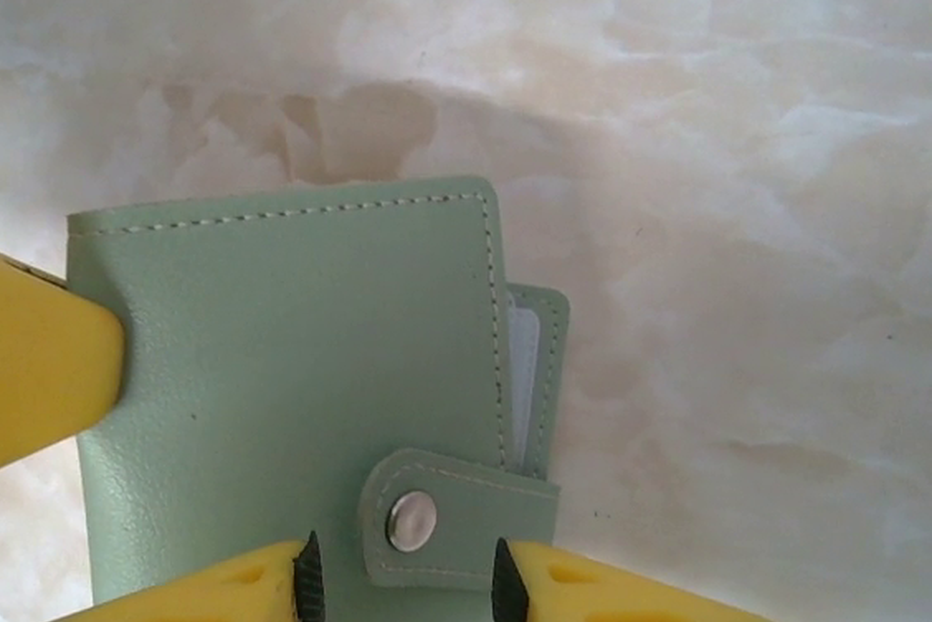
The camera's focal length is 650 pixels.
[request] Would pulling the sage-green wallet to the right bring it closer to the centre of the photo?
[reply] yes
[request] If the gripper is at the image centre, which way, right or left, must it move in the image to reach the sage-green wallet?
[reply] left
